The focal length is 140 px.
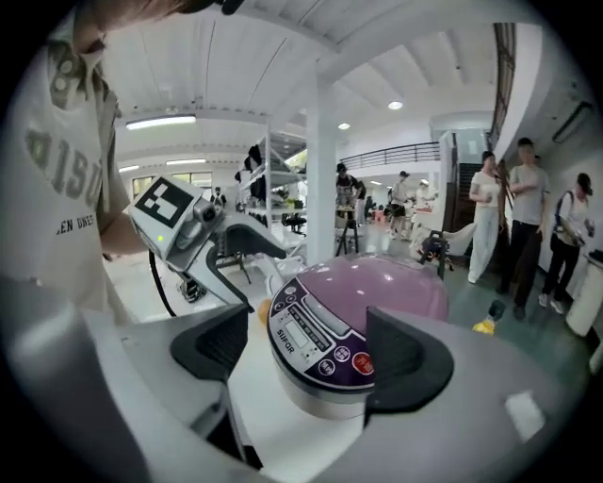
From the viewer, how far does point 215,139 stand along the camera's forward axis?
9.474ft

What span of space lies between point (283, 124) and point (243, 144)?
6.674 ft

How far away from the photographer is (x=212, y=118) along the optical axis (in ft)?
5.862

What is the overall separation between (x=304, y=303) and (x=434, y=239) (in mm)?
1127

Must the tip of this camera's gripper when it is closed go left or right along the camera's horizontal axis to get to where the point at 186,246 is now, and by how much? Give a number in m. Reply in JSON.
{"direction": "left", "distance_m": 0.129}

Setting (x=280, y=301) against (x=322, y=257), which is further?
(x=322, y=257)

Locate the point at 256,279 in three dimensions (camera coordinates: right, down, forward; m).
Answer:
(-0.713, 0.631, 1.993)

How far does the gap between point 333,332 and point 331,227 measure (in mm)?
1474

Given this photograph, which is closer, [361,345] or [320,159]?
[361,345]

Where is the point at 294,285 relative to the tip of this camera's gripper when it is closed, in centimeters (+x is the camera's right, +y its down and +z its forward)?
(-1.1, 3.0, 13.0)

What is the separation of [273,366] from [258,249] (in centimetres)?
28.6

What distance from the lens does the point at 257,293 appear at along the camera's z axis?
169.3 centimetres

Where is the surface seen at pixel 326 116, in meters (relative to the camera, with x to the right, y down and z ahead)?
(0.229, -1.284, 1.234)

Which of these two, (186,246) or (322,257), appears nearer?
(186,246)

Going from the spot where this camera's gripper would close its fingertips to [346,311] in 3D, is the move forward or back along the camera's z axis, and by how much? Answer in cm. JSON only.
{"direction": "forward", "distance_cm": 5.6}

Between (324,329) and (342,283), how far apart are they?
82 mm

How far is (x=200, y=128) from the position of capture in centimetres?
224.0

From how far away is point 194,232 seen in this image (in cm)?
14.4

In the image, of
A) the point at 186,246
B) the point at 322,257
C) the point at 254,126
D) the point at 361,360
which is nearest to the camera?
the point at 361,360

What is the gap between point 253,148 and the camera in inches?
55.81

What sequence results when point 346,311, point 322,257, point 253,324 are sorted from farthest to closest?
1. point 322,257
2. point 253,324
3. point 346,311

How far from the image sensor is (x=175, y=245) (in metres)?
0.129

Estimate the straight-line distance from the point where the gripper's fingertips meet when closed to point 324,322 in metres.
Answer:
0.077

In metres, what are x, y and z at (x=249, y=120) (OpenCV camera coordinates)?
(-1.045, -2.193, 2.115)

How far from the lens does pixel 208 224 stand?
0.161 metres

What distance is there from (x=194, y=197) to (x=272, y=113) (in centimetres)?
306.0

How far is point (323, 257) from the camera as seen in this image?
1.611m
